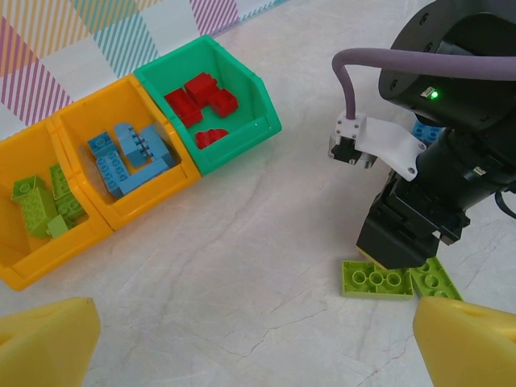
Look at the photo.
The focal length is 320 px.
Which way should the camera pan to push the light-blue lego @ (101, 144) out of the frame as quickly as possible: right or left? Right
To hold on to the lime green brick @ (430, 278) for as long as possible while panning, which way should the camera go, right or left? Right
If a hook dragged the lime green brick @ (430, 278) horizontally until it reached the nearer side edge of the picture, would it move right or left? Right
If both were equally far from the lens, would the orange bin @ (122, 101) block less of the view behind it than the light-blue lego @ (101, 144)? No
